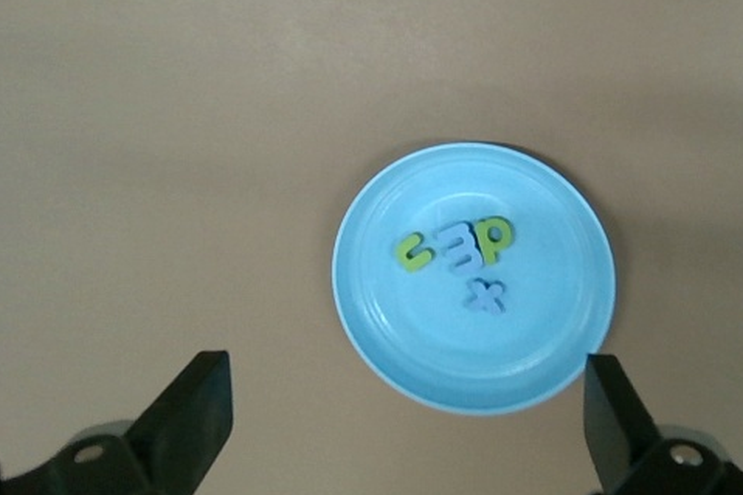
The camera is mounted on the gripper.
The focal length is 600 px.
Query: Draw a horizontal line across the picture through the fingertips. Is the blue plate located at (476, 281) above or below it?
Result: In the picture, the blue plate located at (476, 281) is above the fingertips.
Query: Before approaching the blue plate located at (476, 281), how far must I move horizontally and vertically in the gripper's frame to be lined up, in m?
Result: Go 0.033 m right and 0.049 m down.
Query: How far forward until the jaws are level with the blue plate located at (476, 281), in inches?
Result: 10.6 in ahead.
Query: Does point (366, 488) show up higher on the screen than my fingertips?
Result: No.
